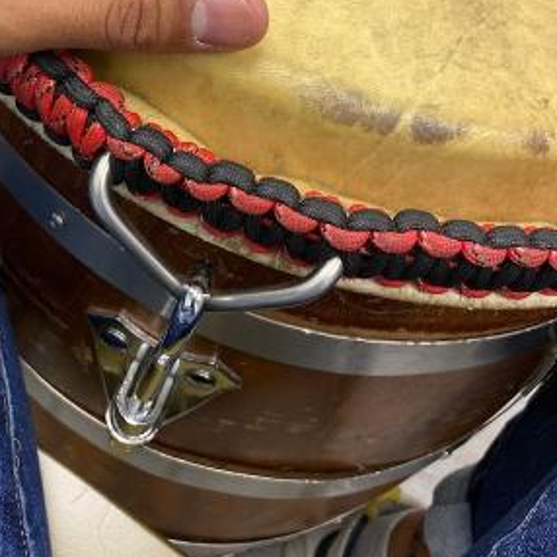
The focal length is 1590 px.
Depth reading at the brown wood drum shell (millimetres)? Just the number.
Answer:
593
